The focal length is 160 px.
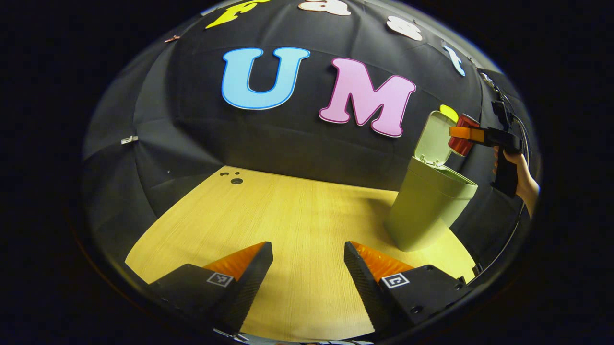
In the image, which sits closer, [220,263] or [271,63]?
[220,263]

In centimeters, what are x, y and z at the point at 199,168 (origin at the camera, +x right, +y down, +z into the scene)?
(-53.7, -5.3, 62.8)

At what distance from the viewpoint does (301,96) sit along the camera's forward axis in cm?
48.9

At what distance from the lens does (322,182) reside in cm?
74.1

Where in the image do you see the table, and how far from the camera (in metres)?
[288,216], 0.482 metres

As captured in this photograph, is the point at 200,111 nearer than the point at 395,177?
Yes

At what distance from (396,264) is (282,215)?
0.425m

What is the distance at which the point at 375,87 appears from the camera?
444 mm

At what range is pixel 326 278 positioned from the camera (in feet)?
0.930

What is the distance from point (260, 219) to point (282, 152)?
331 millimetres

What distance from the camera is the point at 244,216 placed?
0.439 m

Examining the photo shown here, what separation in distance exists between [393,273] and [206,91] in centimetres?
75.9

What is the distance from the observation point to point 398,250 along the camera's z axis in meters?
0.373

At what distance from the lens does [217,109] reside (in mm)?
491

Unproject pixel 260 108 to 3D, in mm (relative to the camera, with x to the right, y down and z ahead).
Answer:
(-175, -296, 503)

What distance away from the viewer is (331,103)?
500 mm

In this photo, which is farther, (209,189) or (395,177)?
(395,177)

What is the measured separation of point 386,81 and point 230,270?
70.5 cm

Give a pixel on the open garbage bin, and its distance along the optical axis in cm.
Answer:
[425,210], 30.7 cm
